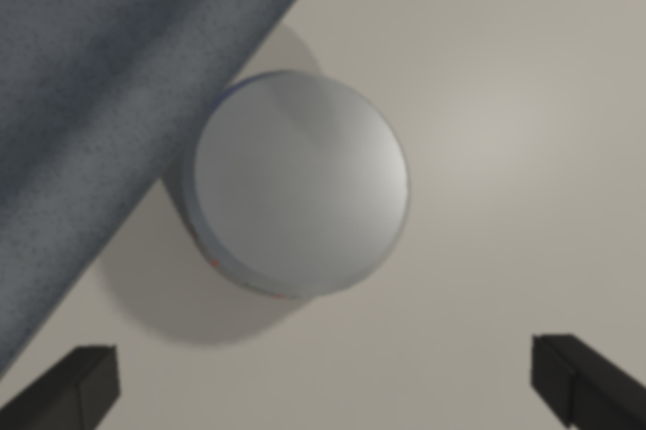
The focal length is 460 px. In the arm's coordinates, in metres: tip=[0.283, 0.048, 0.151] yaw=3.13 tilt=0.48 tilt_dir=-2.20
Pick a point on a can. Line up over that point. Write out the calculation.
Can: pixel (294, 185)
Spot straight below the gripper: (270, 343)
Offset right in the image ≈ 0.001 m
Offset up in the image ≈ 0.055 m
Image right, in the arm's axes = (cos(yaw), sin(yaw)) = (cos(3.13), sin(3.13)) = (-1.000, 0.012)
Image up, in the arm's axes = (-sin(yaw), cos(yaw)) = (-0.012, -1.000)
Move = offset right × image right + offset up × image up = 0.001 × (-1.000, 0.012) + 0.055 × (-0.012, -1.000) = (-0.002, -0.055) m
Target = tip + move = (0.283, 0.048) + (-0.002, -0.055) = (0.281, -0.007) m
Length of the move = √((-0.002)² + (-0.055)²) = 0.055 m
Lined up before the move (within 0.02 m)? 0.055 ≥ 0.02, so no
